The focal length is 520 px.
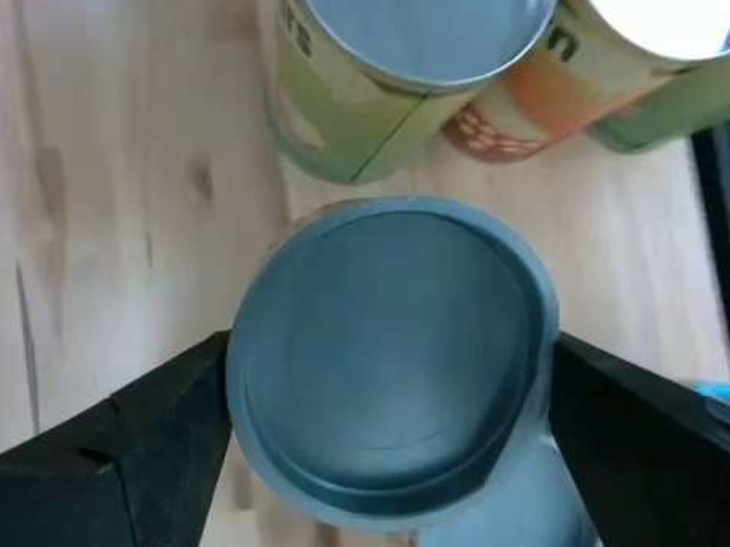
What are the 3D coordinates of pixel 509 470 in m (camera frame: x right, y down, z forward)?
(0.030, 0.041, 0.108)

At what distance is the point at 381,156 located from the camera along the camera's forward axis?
7.37 inches

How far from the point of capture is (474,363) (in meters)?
0.111

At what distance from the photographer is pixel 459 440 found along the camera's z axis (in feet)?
0.369

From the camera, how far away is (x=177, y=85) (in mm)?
252

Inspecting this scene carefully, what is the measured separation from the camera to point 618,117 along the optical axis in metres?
0.227

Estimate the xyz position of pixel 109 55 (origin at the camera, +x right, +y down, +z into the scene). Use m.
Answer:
(-0.122, -0.104, 0.246)

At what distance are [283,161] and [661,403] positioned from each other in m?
0.176

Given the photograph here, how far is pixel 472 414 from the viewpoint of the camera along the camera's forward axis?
0.368ft

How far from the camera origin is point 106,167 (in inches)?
9.50

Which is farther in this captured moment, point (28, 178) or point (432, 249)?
point (28, 178)

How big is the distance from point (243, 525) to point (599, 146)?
0.244 m

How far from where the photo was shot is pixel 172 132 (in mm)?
250

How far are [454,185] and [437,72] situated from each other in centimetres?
10.5

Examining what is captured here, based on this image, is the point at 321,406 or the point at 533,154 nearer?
the point at 321,406

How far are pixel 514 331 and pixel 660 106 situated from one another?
15.5cm

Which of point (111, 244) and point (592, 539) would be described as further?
point (111, 244)

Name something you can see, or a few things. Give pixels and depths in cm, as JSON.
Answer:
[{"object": "blue-grey-topped green tin", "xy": [389, 363], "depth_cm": 11.0}]
